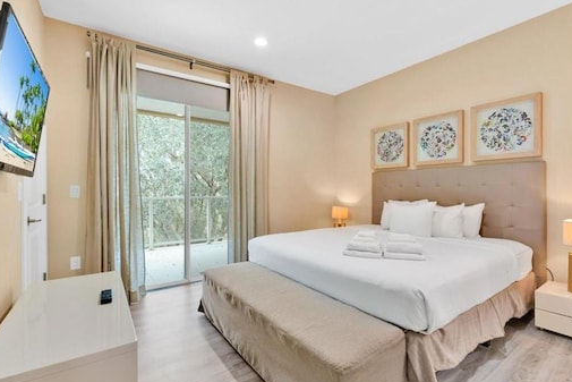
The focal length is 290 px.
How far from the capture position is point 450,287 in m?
1.72

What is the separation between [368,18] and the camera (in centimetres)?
279

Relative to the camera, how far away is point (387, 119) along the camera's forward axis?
13.6 feet

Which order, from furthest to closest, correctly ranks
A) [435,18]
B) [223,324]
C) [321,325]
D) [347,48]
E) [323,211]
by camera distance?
[323,211] → [347,48] → [435,18] → [223,324] → [321,325]

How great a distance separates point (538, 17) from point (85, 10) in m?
4.19

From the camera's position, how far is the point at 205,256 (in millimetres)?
4089

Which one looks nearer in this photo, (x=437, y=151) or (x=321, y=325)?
(x=321, y=325)

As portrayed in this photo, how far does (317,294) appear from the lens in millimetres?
2009

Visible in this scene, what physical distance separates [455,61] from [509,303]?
104 inches

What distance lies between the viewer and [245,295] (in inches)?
82.7

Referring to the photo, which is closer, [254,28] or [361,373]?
[361,373]

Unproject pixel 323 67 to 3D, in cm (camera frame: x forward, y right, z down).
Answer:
(393, 51, -164)

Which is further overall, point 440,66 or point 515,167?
point 440,66

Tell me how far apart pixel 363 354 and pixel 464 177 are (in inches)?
105

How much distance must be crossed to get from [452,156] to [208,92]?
10.2 feet

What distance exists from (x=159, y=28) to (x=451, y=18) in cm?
284

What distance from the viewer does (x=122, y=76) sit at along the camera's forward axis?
3.16 meters

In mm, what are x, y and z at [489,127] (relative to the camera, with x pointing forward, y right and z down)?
(3061, 2174, -671)

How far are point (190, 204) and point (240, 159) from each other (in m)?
0.87

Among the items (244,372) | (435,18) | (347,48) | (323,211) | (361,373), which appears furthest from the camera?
(323,211)

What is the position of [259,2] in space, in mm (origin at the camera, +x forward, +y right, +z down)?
(2574, -219, -1621)

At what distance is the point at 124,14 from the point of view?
9.13 feet

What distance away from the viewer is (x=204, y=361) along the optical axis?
208 cm
